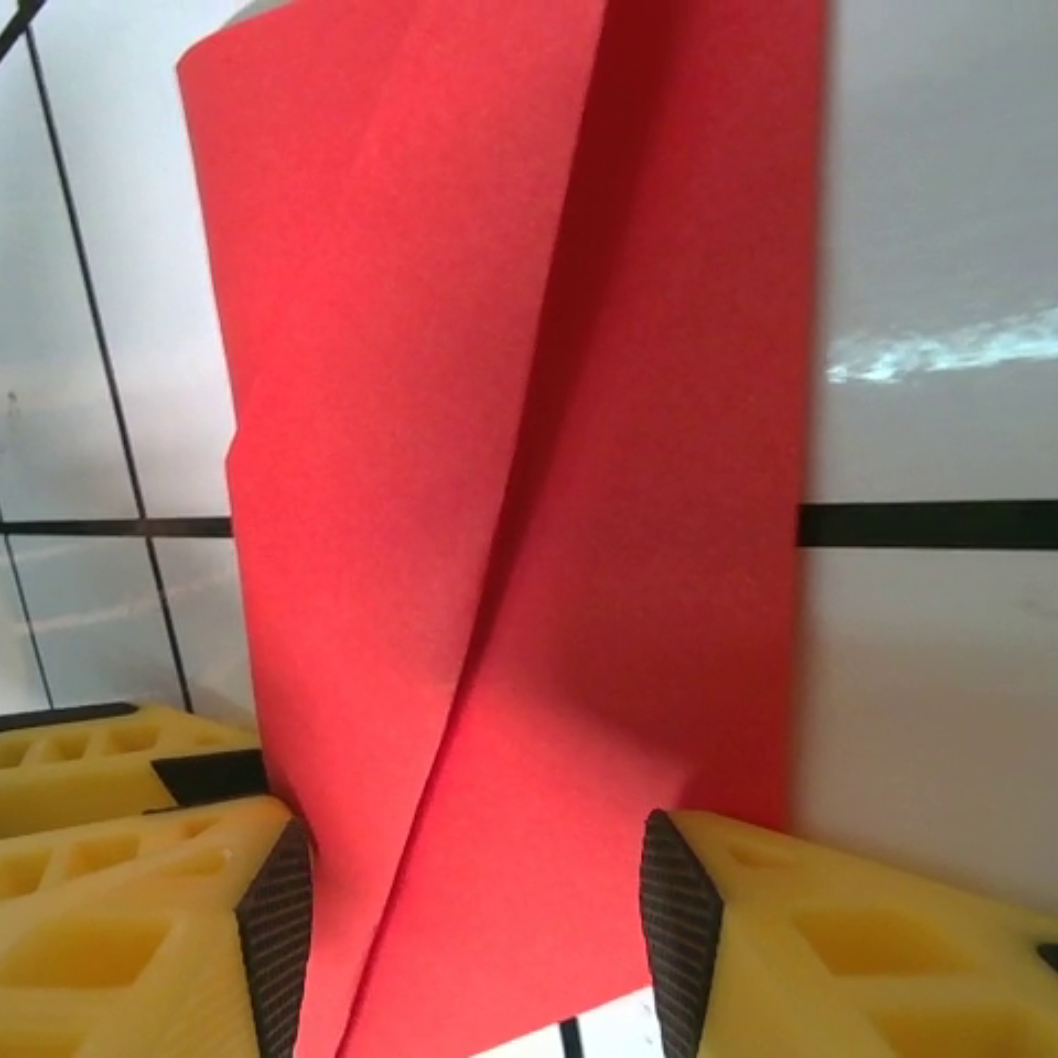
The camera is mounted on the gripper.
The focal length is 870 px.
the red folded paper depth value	3.6 inches
